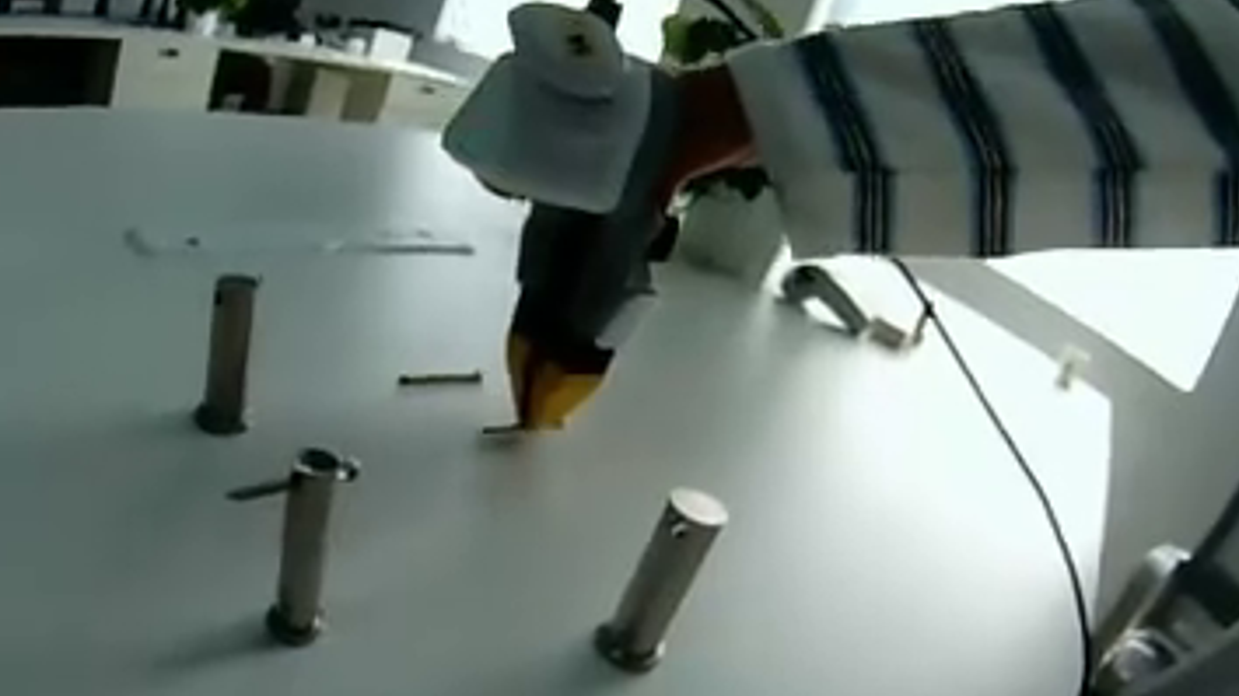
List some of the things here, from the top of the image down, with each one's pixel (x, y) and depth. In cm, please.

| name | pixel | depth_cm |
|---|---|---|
| metal cylinder | [222, 410] | 29.5 |
| metal cylinder | [316, 477] | 19.1 |
| metal cylinder | [691, 522] | 22.7 |

